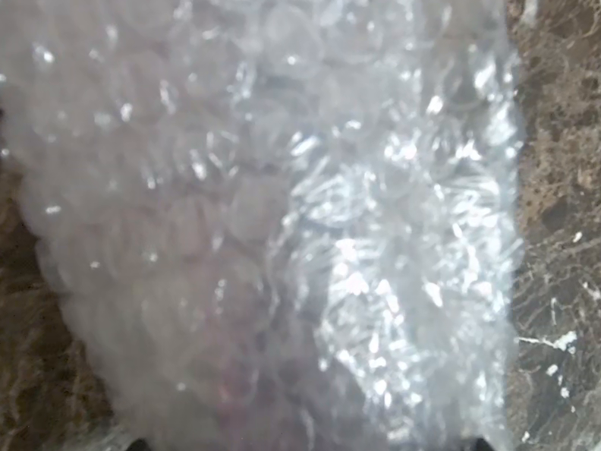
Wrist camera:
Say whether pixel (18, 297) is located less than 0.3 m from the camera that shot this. Yes
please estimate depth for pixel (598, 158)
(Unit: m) 0.178
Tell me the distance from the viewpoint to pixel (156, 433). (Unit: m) 0.098
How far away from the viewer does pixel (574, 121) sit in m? 0.172
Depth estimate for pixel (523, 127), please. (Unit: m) 0.163
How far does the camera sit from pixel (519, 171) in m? 0.164
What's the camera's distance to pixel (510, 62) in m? 0.158
